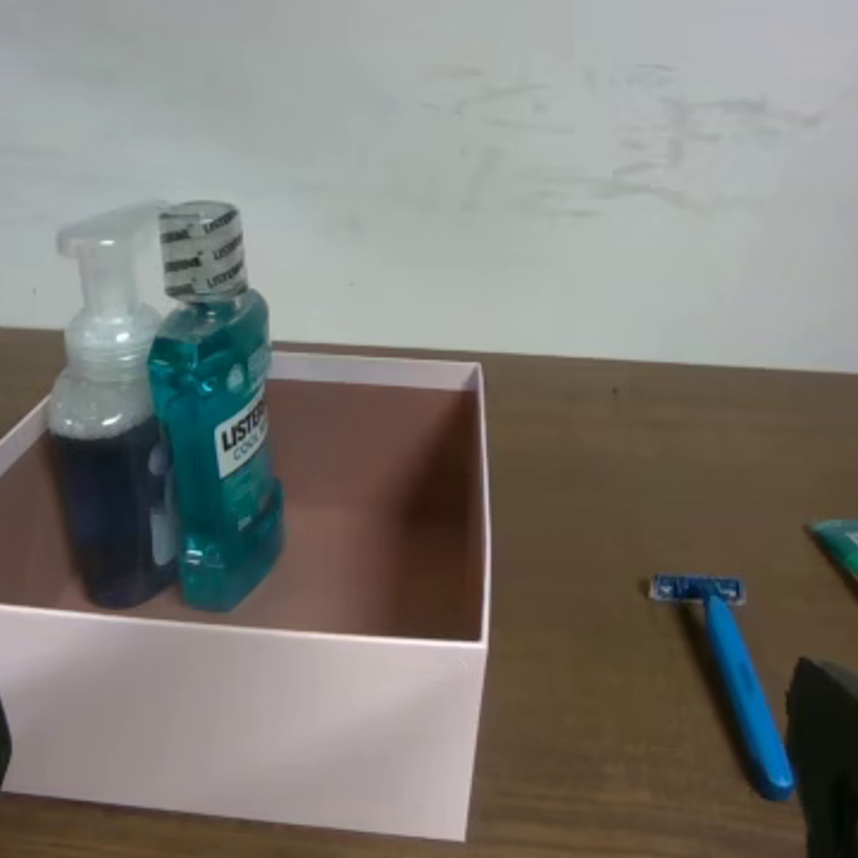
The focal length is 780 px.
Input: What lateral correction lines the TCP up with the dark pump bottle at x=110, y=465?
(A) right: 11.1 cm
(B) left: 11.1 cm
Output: (B) left: 11.1 cm
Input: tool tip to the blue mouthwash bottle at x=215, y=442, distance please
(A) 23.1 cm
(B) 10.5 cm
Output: (A) 23.1 cm
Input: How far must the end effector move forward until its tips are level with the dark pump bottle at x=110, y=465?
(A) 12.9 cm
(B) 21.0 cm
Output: (B) 21.0 cm
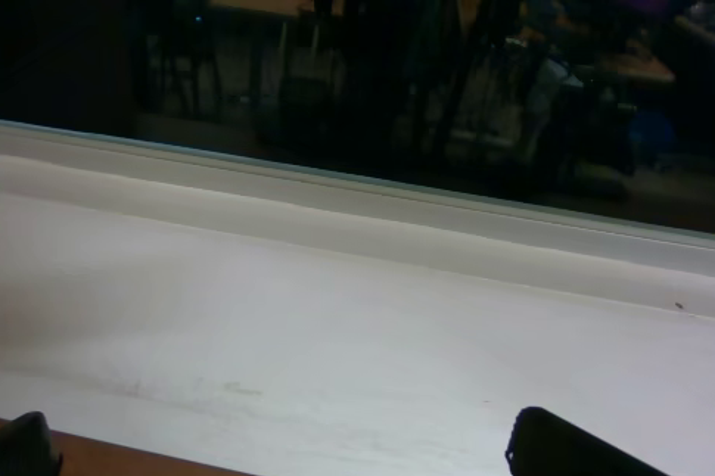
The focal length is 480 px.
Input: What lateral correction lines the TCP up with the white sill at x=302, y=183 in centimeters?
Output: right: 1.0 cm
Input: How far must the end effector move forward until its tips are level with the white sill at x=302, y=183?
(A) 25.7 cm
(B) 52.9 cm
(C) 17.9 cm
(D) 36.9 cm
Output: (A) 25.7 cm
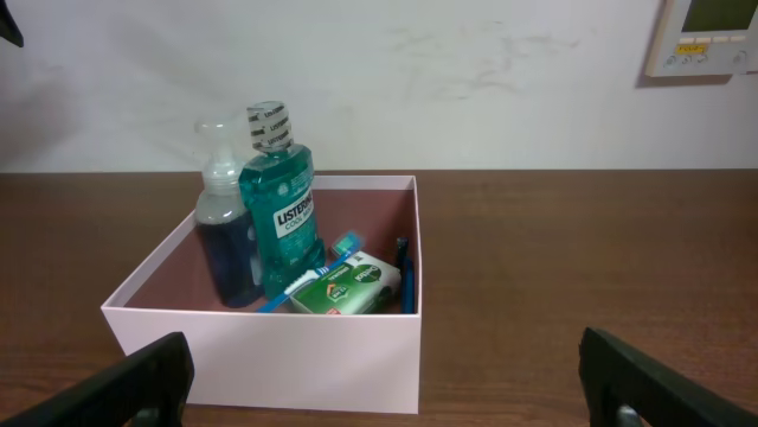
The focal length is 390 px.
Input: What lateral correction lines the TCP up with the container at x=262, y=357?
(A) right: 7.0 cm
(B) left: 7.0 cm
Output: (B) left: 7.0 cm
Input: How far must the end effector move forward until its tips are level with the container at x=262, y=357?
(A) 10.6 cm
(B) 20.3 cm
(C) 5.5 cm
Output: (A) 10.6 cm
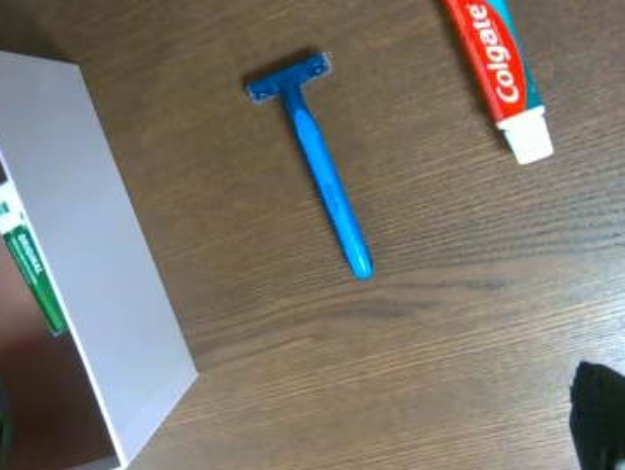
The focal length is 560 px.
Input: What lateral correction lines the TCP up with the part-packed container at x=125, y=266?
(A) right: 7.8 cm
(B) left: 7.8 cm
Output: (B) left: 7.8 cm
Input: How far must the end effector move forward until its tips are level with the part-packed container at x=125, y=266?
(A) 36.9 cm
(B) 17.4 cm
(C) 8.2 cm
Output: (B) 17.4 cm
